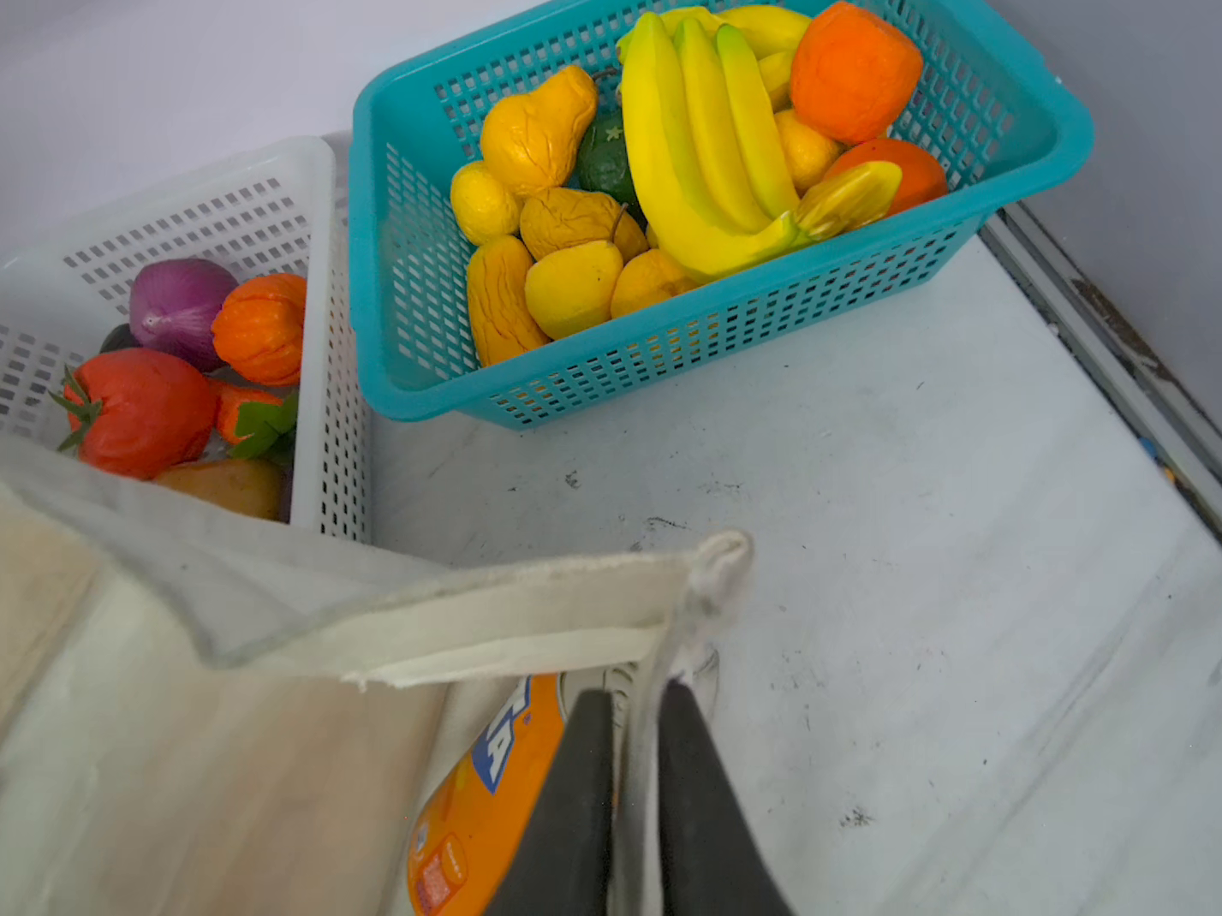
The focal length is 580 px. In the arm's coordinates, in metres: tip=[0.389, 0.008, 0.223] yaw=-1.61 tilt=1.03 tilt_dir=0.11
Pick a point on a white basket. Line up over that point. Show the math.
White basket: pixel (246, 215)
Going straight down, the gripper lands at: (729, 743)
Gap right in the picture ≈ -0.294 m
Gap up in the picture ≈ 0.299 m
Picture right, in the arm's axes = (cos(yaw), sin(yaw)) = (cos(-1.61), sin(-1.61)) = (-0.039, -0.999)
Picture up, in the arm's axes = (-sin(yaw), cos(yaw)) = (0.999, -0.039)
Move = gap right × picture right + gap up × picture up = -0.294 × (-0.039, -0.999) + 0.299 × (0.999, -0.039) = (0.310, 0.282) m
Target = tip + move = (0.389, 0.008) + (0.310, 0.282) = (0.699, 0.290) m
Length of the move = √(0.310² + 0.282²) = 0.419 m
Lined up before the move (within 0.02 m)? 0.419 ≥ 0.02, so no
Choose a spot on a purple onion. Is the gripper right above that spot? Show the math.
Purple onion: pixel (177, 293)
Going straight down, the gripper lands at: (729, 743)
Gap right in the picture ≈ -0.325 m
Gap up in the picture ≈ 0.240 m
Picture right, in the arm's axes = (cos(yaw), sin(yaw)) = (cos(-1.61), sin(-1.61)) = (-0.039, -0.999)
Picture up, in the arm's axes = (-sin(yaw), cos(yaw)) = (0.999, -0.039)
Move = gap right × picture right + gap up × picture up = -0.325 × (-0.039, -0.999) + 0.240 × (0.999, -0.039) = (0.252, 0.315) m
Target = tip + move = (0.389, 0.008) + (0.252, 0.315) = (0.641, 0.323) m
Length of the move = √(0.252² + 0.315²) = 0.403 m
Lined up (within 0.02 m)? 0.403 ≥ 0.02, so no
